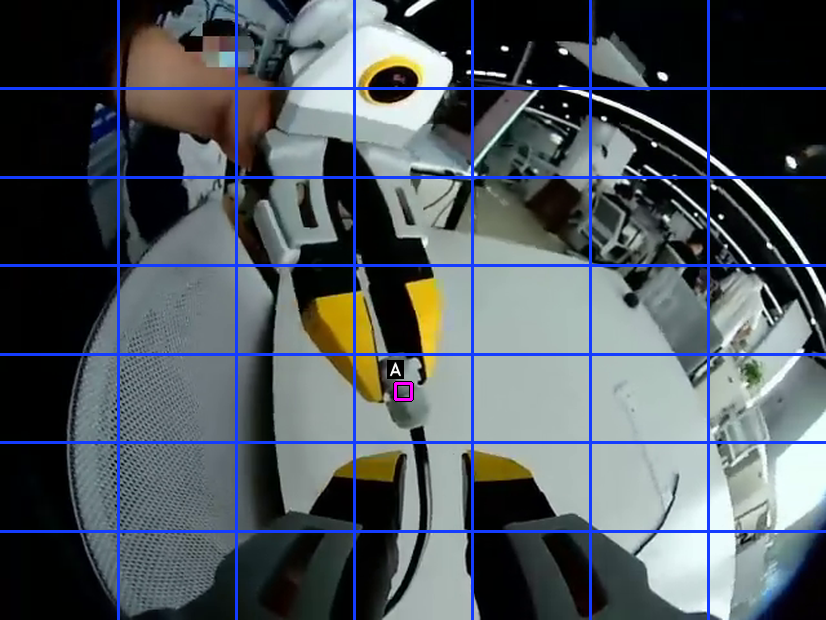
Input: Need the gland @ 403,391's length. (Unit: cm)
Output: 3.4 cm
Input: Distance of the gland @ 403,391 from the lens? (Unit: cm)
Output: 11.6 cm
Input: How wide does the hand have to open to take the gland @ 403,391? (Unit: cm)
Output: 1.7 cm
